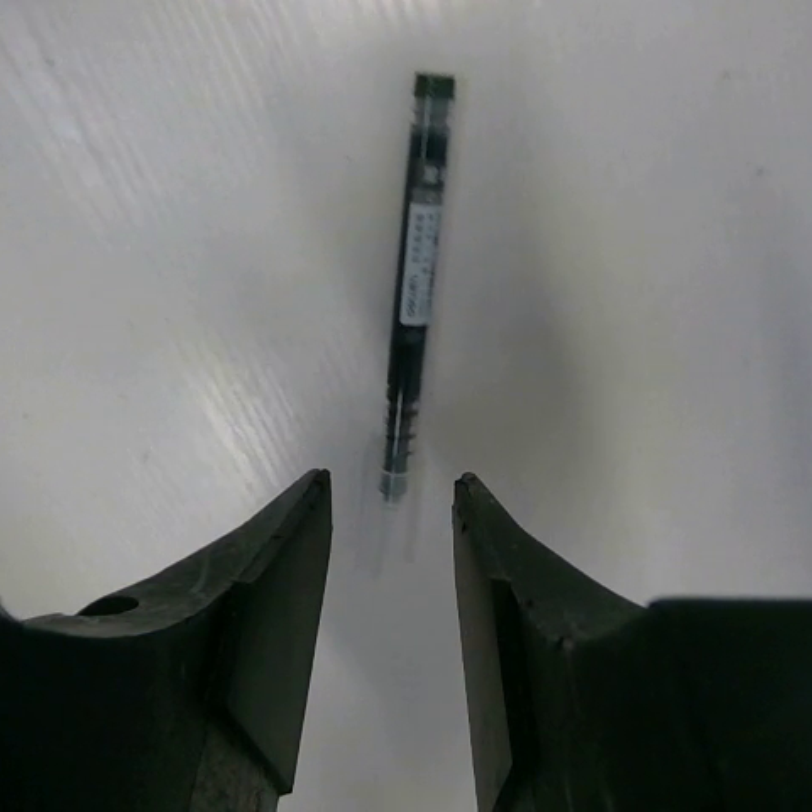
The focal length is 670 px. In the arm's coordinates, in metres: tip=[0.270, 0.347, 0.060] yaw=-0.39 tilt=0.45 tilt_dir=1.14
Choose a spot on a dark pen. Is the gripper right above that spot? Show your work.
Dark pen: pixel (425, 181)
Going straight down, the gripper lands at: (393, 411)
Gap right in the picture ≈ 0.008 m
Gap up in the picture ≈ 0.062 m
Picture right, in the arm's axes = (cos(yaw), sin(yaw)) = (cos(-0.39), sin(-0.39)) = (0.925, -0.380)
Picture up, in the arm's axes = (-sin(yaw), cos(yaw)) = (0.380, 0.925)
Move = gap right × picture right + gap up × picture up = 0.008 × (0.925, -0.380) + 0.062 × (0.380, 0.925) = (0.031, 0.054) m
Target = tip + move = (0.270, 0.347) + (0.031, 0.054) = (0.301, 0.401) m
Length of the move = √(0.031² + 0.054²) = 0.062 m
Lined up (within 0.02 m)? 0.062 ≥ 0.02, so no
